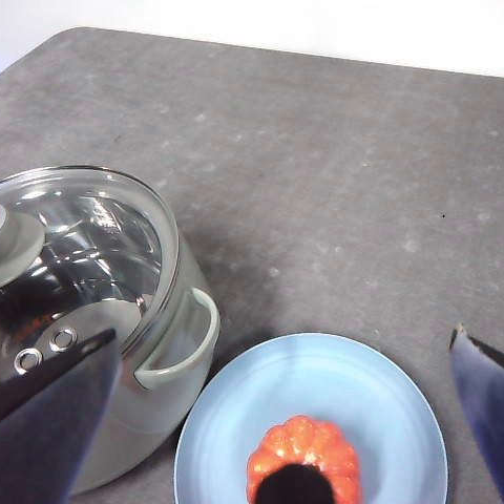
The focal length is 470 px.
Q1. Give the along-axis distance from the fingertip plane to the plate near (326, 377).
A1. roughly 0.227 metres

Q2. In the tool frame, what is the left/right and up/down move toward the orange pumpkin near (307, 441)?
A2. right 0.014 metres, down 0.168 metres

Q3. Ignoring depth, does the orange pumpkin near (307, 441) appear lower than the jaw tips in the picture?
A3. yes

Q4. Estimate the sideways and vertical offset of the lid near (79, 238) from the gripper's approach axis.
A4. left 0.190 metres, down 0.076 metres

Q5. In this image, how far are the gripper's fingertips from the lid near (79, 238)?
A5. roughly 0.361 metres

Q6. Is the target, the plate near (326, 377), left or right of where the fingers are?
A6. right

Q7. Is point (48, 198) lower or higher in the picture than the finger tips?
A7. higher

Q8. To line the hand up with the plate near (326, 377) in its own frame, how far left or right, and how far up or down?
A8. right 0.035 metres, down 0.179 metres

